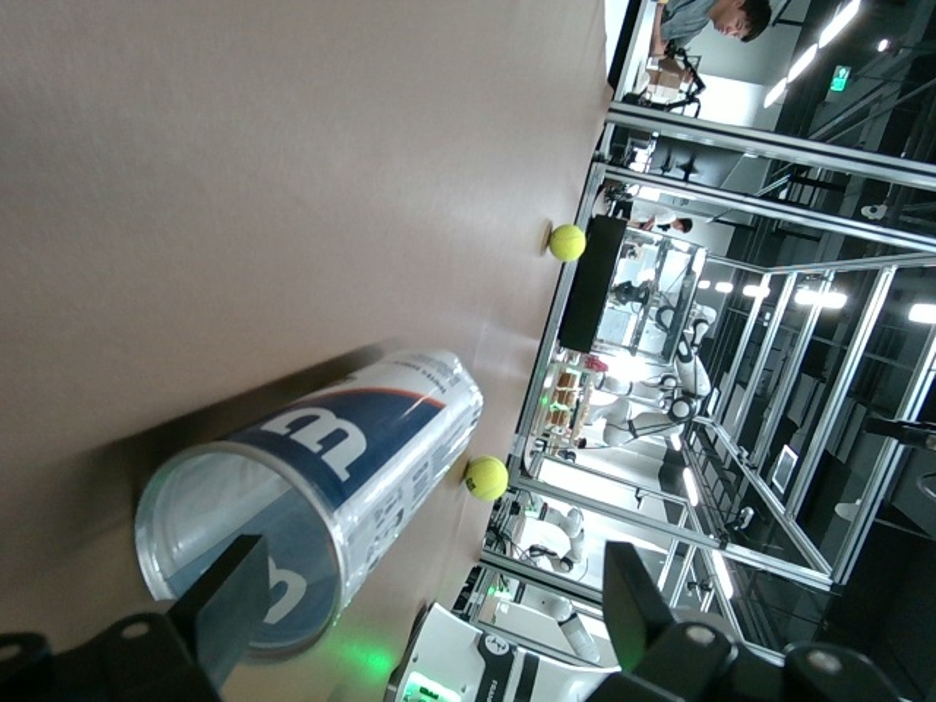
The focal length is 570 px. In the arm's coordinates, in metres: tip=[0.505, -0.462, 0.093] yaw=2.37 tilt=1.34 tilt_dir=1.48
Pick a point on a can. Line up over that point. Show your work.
Can: at (329, 476)
Spot straight below the gripper: (155, 468)
Error right in the image ~ 0.023 m
Error up in the image ~ -0.019 m
Image right, in the arm's axes = (cos(yaw), sin(yaw)) = (cos(2.37), sin(2.37)) = (-0.717, 0.697)
Image up, in the arm's axes = (-sin(yaw), cos(yaw)) = (-0.697, -0.717)
Move = error right * image right + error up * image up = 0.023 * (-0.717, 0.697) + (-0.019) * (-0.697, -0.717) = (-0.003, 0.030) m
Goal = tip + move = (0.505, -0.462) + (-0.003, 0.030) = (0.502, -0.432) m
Distance to move = sqrt((-0.003)**2 + 0.030**2) = 0.030 m
Lined up already (within 0.02 m)? 0.030 >= 0.02, so no
